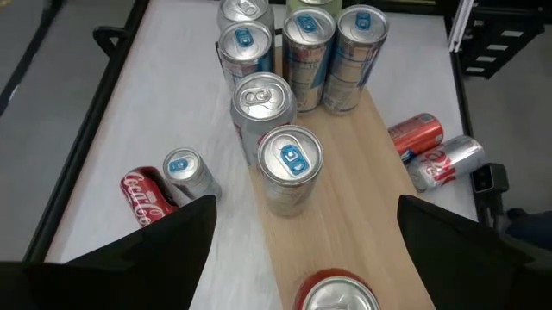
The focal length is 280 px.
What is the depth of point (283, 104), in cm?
25.4
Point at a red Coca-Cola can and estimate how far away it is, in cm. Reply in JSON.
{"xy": [417, 133], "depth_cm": 47.5}
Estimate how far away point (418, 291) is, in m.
0.302
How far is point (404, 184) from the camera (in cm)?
34.9
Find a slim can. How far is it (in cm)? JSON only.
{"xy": [309, 24], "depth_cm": 27.5}
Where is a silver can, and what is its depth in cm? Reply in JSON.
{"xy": [363, 26], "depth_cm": 27.5}
